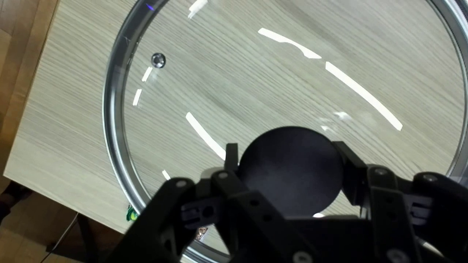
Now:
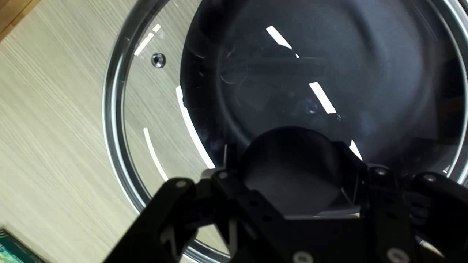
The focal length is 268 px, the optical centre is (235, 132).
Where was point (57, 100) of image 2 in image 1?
out of view
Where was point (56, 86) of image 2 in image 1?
out of view
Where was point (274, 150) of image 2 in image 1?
moved
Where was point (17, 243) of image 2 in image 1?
hidden
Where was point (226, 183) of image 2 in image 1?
on the gripper
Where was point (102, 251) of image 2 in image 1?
hidden
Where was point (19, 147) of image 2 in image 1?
[137, 85]
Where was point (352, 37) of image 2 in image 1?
out of view
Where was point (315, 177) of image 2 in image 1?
moved
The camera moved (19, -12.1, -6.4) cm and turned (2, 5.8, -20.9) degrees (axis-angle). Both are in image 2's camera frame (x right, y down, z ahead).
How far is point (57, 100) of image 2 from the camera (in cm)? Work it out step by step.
Same point in image 1: out of view, so can't triangulate
Depth ≈ 36.3 cm
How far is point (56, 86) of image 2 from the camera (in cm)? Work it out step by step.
Same point in image 1: out of view, so can't triangulate
Depth ≈ 35.5 cm
